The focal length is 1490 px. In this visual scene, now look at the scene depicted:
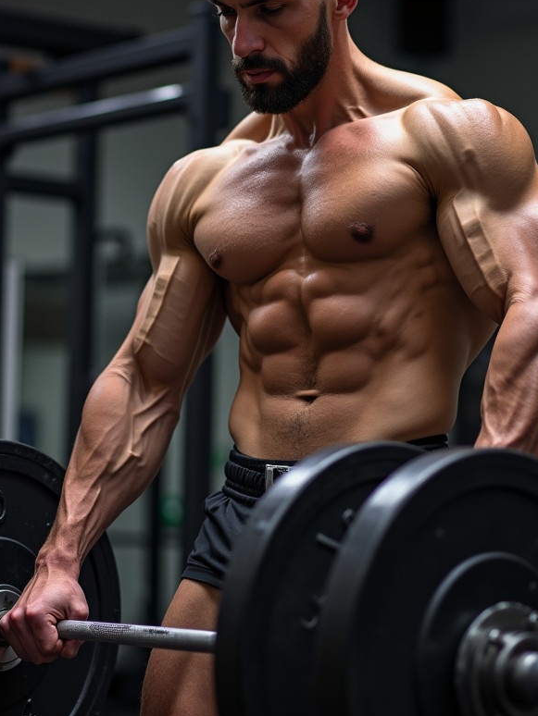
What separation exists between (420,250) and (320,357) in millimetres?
214

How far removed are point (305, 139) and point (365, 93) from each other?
0.37 feet

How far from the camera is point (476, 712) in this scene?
151 cm

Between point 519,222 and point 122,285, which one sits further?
point 122,285

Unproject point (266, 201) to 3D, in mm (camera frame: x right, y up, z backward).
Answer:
(-4, 233, -2210)

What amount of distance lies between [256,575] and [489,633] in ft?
0.81

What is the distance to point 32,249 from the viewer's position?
6.48 m

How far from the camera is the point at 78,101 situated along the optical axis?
14.7ft

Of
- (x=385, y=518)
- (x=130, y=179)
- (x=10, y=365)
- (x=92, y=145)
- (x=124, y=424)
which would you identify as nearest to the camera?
(x=385, y=518)

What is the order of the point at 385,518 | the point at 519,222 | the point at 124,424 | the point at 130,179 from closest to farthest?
the point at 385,518 → the point at 519,222 → the point at 124,424 → the point at 130,179

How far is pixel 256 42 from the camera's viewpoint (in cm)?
203

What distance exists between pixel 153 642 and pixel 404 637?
46 cm

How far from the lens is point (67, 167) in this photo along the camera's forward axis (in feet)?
21.3

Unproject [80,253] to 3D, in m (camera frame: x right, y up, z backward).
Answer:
(-0.56, 0.31, -4.42)

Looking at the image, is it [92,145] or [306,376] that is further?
[92,145]

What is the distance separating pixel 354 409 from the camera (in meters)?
2.09

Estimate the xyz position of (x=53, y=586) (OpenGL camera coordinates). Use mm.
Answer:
(-311, -330, -2159)

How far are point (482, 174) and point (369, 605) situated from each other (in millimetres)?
730

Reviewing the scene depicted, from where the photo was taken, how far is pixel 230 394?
6918 mm

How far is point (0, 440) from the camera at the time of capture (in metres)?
2.32

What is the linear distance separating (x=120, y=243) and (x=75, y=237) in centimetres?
175

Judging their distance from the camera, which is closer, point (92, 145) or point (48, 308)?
point (92, 145)

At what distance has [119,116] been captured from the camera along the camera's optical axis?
153 inches
